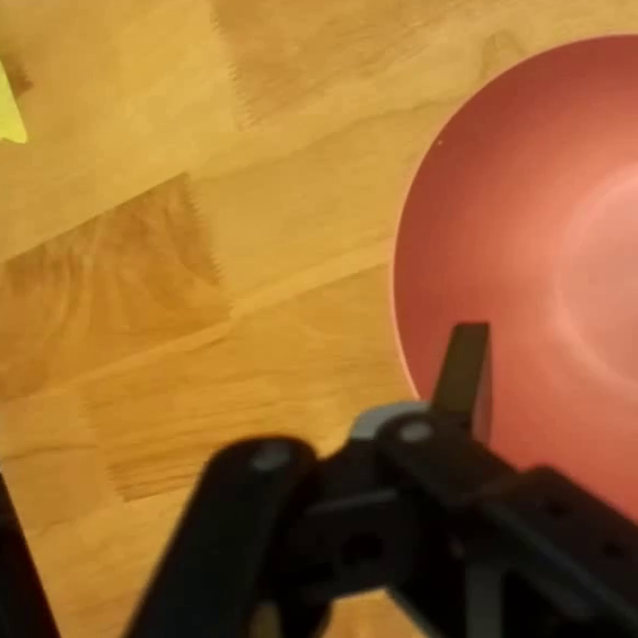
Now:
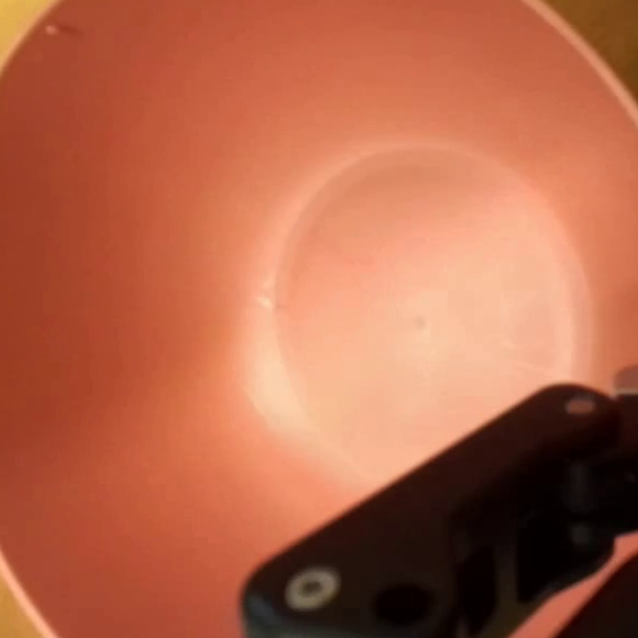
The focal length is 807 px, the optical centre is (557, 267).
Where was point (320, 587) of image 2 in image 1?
on the gripper
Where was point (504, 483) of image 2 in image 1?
on the gripper
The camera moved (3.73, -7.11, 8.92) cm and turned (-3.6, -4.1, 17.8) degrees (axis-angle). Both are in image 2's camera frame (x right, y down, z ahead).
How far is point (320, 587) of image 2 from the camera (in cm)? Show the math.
Same point in image 1: it moves with the camera, so can't triangulate
Depth by eye: about 8.5 cm
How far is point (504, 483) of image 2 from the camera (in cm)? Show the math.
Same point in image 1: it moves with the camera, so can't triangulate
Depth by eye: about 10.2 cm
